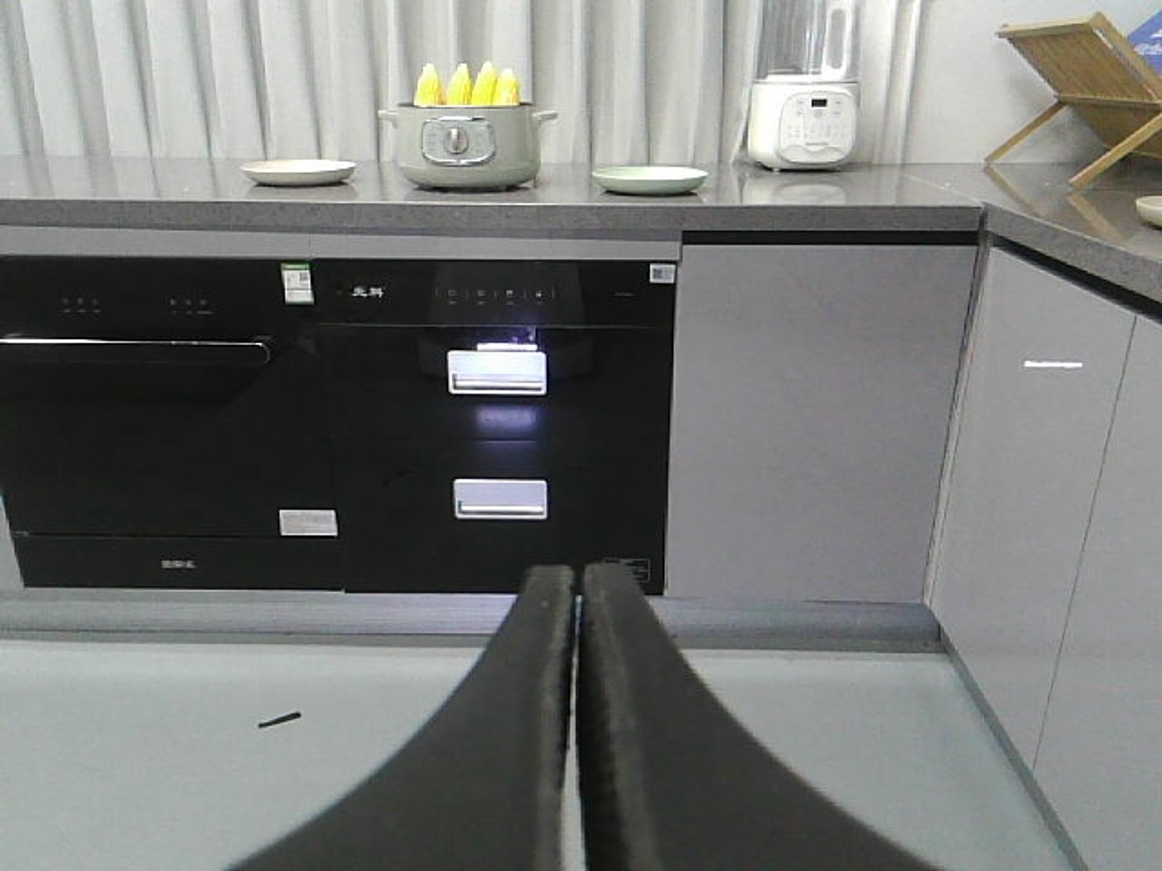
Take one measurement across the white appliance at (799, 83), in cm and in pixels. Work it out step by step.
Real span ≈ 19.1 cm
Edge pixels: (756, 83), (858, 85)
Span in pixels = √((858 - 756)² + (85 - 83)²) = 102 px
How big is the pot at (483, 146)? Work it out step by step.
Real span ≈ 23.6 cm
Edge pixels: (396, 146), (538, 146)
Span in pixels = 538 - 396 = 142 px
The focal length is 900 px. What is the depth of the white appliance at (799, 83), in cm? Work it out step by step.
Depth = focal length · real span / span in pixels = 900 · 19.1 / 102 = 168.5 cm
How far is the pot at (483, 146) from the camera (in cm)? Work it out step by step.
Depth = focal length · real span / span in pixels = 900 · 23.6 / 142 = 149.6 cm
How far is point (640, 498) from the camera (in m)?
1.59
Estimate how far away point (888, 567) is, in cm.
162.7
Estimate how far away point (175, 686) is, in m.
1.60
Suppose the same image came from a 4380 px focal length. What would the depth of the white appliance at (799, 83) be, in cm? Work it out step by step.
Depth = focal length · real span / span in pixels = 4380 · 19.1 / 102 = 820.2 cm
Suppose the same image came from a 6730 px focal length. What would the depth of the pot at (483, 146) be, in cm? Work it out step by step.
Depth = focal length · real span / span in pixels = 6730 · 23.6 / 142 = 1118.5 cm
